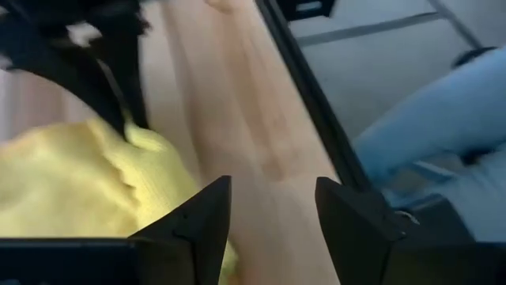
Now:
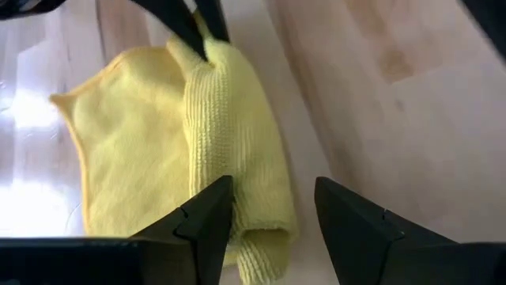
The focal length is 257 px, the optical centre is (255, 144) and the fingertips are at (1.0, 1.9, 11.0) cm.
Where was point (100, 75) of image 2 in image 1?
[5, 149]
